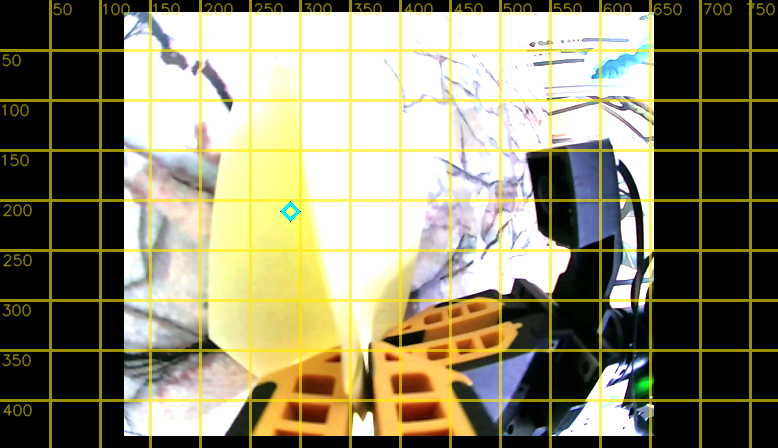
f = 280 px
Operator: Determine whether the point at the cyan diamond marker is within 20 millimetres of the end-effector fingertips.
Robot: no
